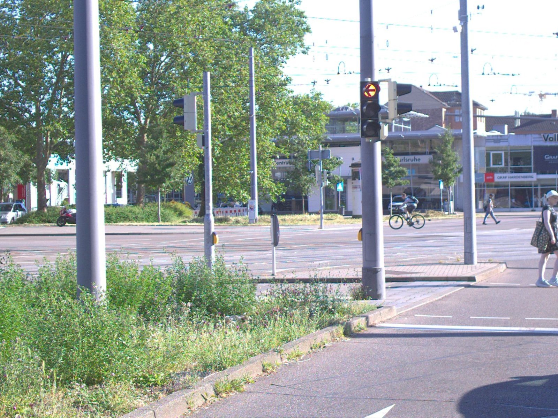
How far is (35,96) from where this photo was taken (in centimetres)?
7237

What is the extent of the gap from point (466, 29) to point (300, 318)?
1408 centimetres

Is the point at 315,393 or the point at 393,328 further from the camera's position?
the point at 393,328

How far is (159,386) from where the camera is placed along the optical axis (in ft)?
29.3

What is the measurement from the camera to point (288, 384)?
31.3 feet

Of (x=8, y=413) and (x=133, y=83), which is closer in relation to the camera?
(x=8, y=413)

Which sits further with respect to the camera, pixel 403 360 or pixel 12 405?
pixel 403 360

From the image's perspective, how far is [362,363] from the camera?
10.8m

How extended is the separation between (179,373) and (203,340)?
1680 mm

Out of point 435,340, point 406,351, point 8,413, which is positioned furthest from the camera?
point 435,340

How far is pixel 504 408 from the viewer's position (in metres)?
8.59

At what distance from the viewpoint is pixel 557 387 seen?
9493 mm

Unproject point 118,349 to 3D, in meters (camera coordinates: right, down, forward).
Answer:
(-1.21, 1.05, 9.01)

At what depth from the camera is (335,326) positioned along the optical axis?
12648 millimetres

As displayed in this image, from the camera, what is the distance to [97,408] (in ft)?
26.1

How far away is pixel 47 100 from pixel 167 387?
6508cm

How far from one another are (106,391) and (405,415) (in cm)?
222

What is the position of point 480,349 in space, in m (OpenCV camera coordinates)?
(2.00, 1.39, 11.90)

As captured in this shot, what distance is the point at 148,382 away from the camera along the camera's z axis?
8.95 meters

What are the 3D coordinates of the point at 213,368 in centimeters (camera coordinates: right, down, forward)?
(-54, 130, 979)

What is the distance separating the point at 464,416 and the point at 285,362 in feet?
8.17

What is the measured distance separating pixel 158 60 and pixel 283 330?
64637 millimetres

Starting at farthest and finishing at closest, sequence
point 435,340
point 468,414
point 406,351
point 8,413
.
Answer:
point 435,340 > point 406,351 > point 468,414 > point 8,413
